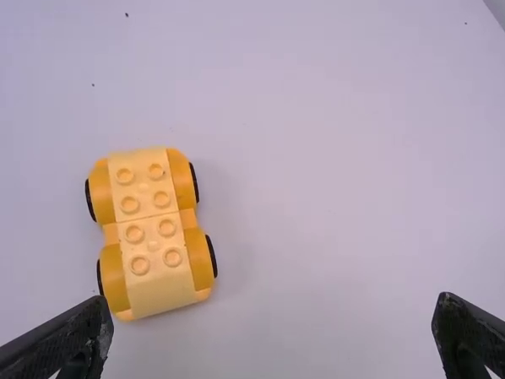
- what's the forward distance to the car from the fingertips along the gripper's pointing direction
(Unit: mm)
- ~72 mm
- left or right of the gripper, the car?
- left
